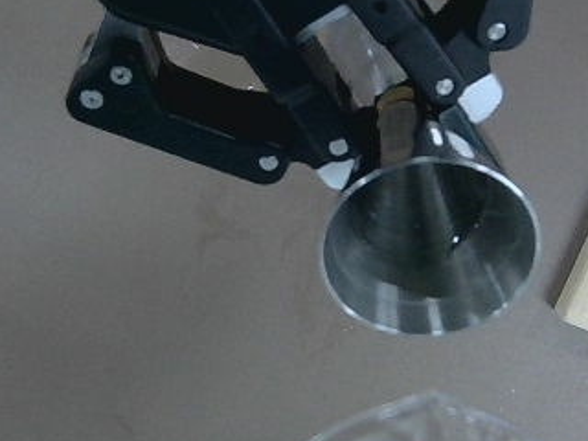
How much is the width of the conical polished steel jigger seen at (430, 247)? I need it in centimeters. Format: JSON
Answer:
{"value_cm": 5.0}
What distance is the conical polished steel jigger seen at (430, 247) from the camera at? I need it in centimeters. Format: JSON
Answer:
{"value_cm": 22.5}
